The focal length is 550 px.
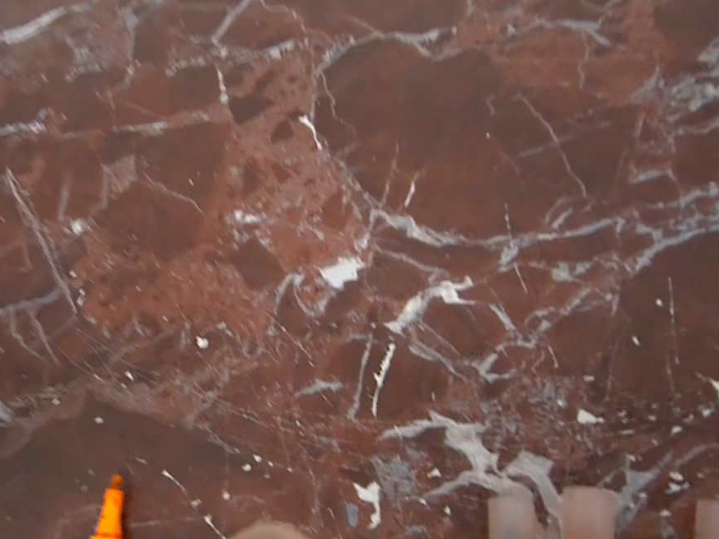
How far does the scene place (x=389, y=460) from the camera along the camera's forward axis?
234mm

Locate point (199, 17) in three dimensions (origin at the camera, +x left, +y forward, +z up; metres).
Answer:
(0.118, 0.397, 0.171)

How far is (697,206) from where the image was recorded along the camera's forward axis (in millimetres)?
270

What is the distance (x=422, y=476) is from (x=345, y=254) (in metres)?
0.106

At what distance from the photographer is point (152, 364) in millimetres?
270

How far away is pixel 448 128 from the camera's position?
0.311m

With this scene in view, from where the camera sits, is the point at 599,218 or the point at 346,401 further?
the point at 599,218

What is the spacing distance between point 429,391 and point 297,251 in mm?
95

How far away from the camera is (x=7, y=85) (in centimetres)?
40.5

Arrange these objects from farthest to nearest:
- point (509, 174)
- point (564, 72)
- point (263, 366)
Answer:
point (564, 72) → point (509, 174) → point (263, 366)

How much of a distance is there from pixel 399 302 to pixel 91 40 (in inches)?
12.70

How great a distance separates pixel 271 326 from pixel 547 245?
0.130 metres

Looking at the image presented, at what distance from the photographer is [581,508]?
0.211m

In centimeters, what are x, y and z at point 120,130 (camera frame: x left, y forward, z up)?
(16.2, 35.7, 8.8)

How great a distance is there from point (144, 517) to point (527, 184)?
0.231 metres

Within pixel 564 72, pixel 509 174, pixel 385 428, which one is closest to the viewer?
pixel 385 428

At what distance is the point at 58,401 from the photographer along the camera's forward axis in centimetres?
26.8

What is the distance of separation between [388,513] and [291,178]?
17.3cm

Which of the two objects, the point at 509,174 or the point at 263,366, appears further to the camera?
the point at 509,174

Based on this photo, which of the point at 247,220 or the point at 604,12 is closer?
the point at 247,220

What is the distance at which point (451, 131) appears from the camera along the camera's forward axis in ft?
1.018

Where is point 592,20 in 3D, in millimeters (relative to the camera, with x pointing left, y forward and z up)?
(-117, 329, 121)

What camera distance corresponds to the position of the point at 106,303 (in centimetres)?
29.3
